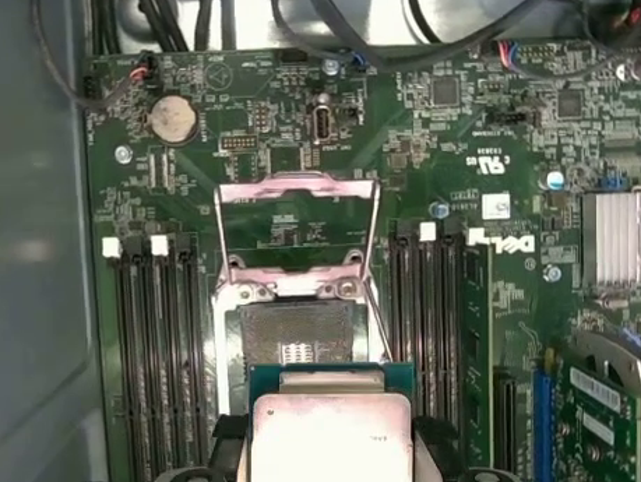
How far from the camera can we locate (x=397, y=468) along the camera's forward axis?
0.14 meters

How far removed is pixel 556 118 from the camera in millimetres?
258

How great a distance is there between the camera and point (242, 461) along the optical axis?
4.84 inches

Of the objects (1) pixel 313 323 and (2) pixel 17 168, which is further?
(1) pixel 313 323

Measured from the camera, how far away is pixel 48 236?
20.6cm

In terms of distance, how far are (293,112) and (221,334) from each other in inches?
4.21

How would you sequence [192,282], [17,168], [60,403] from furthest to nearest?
[192,282] → [60,403] → [17,168]

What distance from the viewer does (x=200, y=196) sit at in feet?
0.82

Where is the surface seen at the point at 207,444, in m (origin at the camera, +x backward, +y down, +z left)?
(-0.260, 0.096, 0.053)

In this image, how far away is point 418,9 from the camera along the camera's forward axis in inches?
9.86

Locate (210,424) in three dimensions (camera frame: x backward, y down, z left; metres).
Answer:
(-0.259, 0.086, 0.052)

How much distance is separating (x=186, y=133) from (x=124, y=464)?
0.16 metres

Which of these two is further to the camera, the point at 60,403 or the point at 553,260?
the point at 553,260

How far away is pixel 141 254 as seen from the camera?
0.773 ft

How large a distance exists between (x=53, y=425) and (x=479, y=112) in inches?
8.75

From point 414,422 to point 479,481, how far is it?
1.55 inches

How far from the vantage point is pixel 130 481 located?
0.846 feet

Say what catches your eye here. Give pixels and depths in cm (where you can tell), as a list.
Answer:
- board (483,161): 25.7 cm
- round coin battery (171,118): 23.9 cm
- thin wire lever (380,326)
- socket (298,337): 25.5 cm
